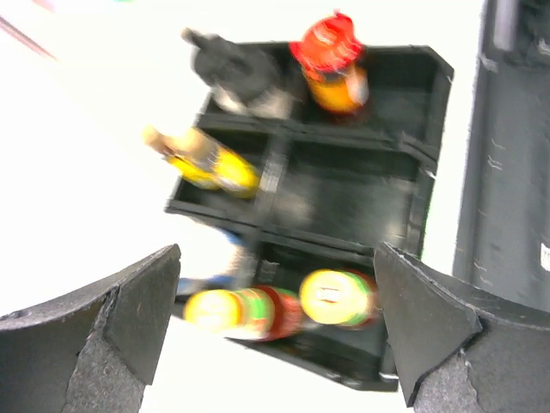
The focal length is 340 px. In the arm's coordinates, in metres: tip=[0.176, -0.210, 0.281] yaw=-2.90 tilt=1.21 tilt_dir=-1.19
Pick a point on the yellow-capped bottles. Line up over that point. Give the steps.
Yellow-capped bottles: pixel (335, 297)
Spot straight below the gripper: (321, 272)
Error right in the picture ≈ 0.008 m
Error up in the picture ≈ -0.016 m
Picture right, in the arm's axes = (cos(yaw), sin(yaw)) = (cos(-2.90), sin(-2.90)) = (-0.971, -0.239)
Picture up, in the arm's axes = (-sin(yaw), cos(yaw)) = (0.239, -0.971)
Move = error right × picture right + error up × picture up = 0.008 × (-0.971, -0.239) + (-0.016) × (0.239, -0.971) = (-0.012, 0.014) m
Goal = tip + move = (0.176, -0.210) + (-0.012, 0.014) = (0.164, -0.196) m
Length of the move = √((-0.012)² + 0.014²) = 0.018 m
Already lined up (within 0.02 m)? 0.018 < 0.02, so yes
